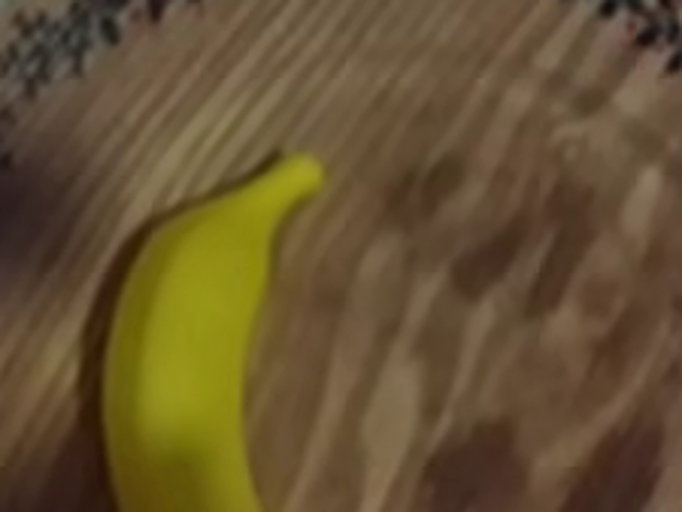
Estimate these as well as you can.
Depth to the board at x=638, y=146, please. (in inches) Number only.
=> 13.6
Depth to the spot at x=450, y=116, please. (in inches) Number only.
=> 13.3
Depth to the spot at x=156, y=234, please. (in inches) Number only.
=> 12.1
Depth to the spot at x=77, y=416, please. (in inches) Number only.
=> 12.1
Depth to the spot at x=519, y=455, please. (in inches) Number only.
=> 12.9
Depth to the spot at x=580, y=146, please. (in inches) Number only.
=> 13.5
